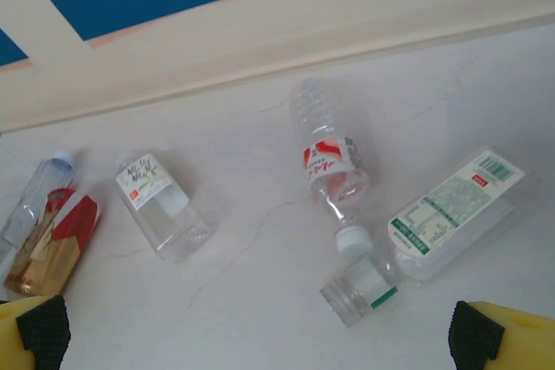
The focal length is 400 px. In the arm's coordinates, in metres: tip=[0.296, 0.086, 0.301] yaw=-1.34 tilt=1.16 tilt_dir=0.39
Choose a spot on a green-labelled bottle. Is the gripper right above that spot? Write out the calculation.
Green-labelled bottle: at (441, 212)
Spot straight below the gripper: below the image
Offset right in the image ~ 0.081 m
Offset up in the image ~ 0.149 m
Image right, in the arm's axes = (cos(yaw), sin(yaw)) = (cos(-1.34), sin(-1.34)) = (0.229, -0.973)
Image up, in the arm's axes = (-sin(yaw), cos(yaw)) = (0.973, 0.229)
Move = offset right * image right + offset up * image up = 0.081 * (0.229, -0.973) + 0.149 * (0.973, 0.229) = (0.164, -0.045) m
Target = tip + move = (0.296, 0.086) + (0.164, -0.045) = (0.460, 0.041) m
Distance to move = sqrt(0.164**2 + (-0.045)**2) = 0.170 m
Lined up (within 0.02 m)? 0.170 >= 0.02, so no
